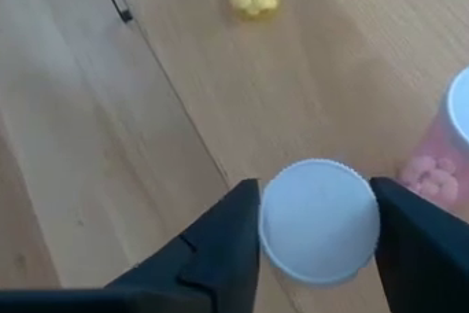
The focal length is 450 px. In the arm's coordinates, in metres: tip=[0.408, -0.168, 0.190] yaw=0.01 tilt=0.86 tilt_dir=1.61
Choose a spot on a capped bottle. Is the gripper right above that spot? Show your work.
Capped bottle: pixel (321, 220)
Going straight down, the gripper lands at: (321, 195)
Error right in the picture ~ -0.001 m
Error up in the picture ~ -0.010 m
Picture right, in the arm's axes = (cos(yaw), sin(yaw)) = (cos(0.01), sin(0.01)) = (1.000, 0.010)
Picture up, in the arm's axes = (-sin(yaw), cos(yaw)) = (-0.010, 1.000)
Move = error right * picture right + error up * picture up = -0.001 * (1.000, 0.010) + (-0.010) * (-0.010, 1.000) = (-0.001, -0.010) m
Goal = tip + move = (0.408, -0.168) + (-0.001, -0.010) = (0.407, -0.178) m
Distance to move = sqrt((-0.001)**2 + (-0.010)**2) = 0.010 m
Lined up (within 0.02 m)? 0.010 < 0.02, so yes
